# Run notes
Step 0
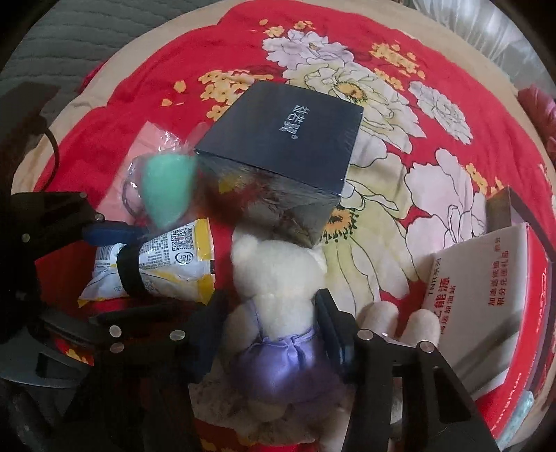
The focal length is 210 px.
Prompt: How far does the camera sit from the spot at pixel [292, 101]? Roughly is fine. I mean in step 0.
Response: 10 centimeters

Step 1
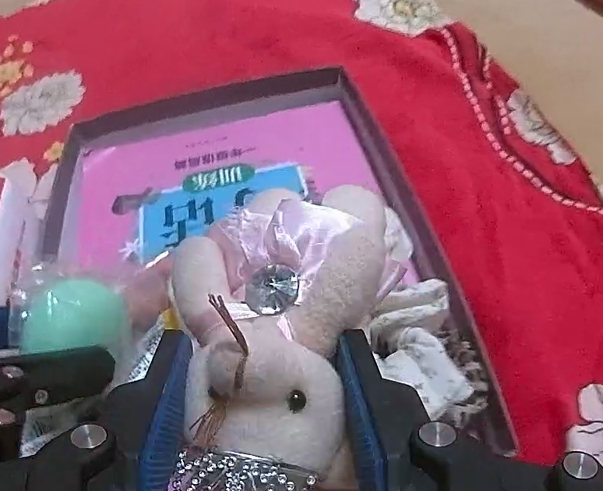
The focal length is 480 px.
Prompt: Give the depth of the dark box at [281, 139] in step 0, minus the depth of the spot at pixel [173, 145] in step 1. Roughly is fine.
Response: -27 centimeters

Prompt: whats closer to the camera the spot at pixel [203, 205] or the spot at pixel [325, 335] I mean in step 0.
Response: the spot at pixel [325, 335]

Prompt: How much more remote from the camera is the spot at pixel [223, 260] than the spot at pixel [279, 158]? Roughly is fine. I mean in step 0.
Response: 5 centimeters

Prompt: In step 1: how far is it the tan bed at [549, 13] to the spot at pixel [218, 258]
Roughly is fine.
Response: 55 centimeters

